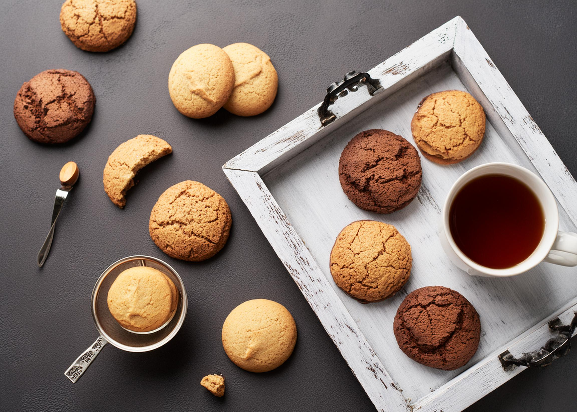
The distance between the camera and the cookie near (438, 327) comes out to 0.39 metres.
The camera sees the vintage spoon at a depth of 0.44 metres.
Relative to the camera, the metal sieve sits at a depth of 0.40 metres.
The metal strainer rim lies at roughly 0.40 metres from the camera.
